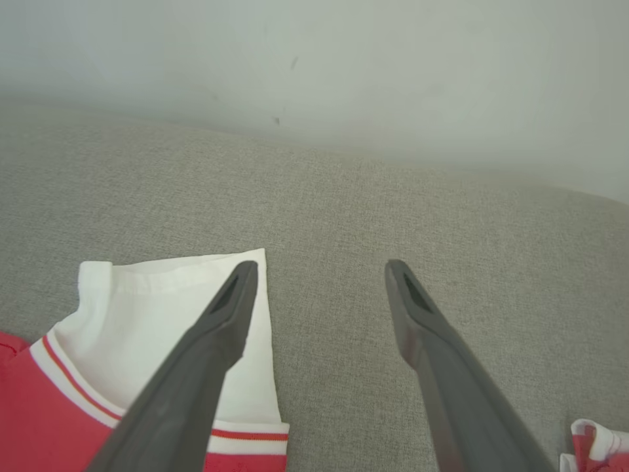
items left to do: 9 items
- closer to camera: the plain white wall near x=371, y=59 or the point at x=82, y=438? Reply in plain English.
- The point at x=82, y=438, it seems.
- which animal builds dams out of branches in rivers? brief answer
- the beaver
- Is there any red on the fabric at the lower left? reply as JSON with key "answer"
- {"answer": "yes"}
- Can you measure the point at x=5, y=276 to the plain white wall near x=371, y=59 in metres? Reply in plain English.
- I'd say 0.385 m.
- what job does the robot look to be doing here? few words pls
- handling or folding cloth
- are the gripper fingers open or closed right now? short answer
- open
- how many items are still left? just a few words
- 9 items
